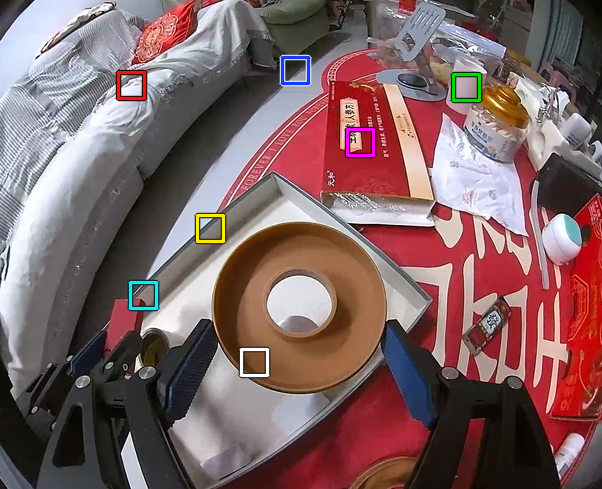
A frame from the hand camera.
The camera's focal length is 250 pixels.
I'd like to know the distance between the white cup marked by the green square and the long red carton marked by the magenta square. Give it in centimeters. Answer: The white cup marked by the green square and the long red carton marked by the magenta square sit about 25.2 cm from each other.
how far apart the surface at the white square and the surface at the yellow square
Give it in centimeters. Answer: Taking depth into account, the surface at the white square and the surface at the yellow square are 17.4 cm apart.
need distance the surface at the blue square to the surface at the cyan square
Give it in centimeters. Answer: As the crow flies, the surface at the blue square to the surface at the cyan square is 163.9 cm.
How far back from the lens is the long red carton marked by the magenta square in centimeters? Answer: The range from the camera to the long red carton marked by the magenta square is 28.5 cm.
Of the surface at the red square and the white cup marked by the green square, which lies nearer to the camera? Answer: Of the surface at the red square and the white cup marked by the green square, the shallower in depth is the white cup marked by the green square.
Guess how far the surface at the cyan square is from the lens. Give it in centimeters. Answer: The camera's distance to the surface at the cyan square comes out to 22.6 cm.
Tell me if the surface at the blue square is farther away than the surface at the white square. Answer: yes
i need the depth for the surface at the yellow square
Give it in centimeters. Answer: In this image, the depth of the surface at the yellow square is roughly 24.7 cm.
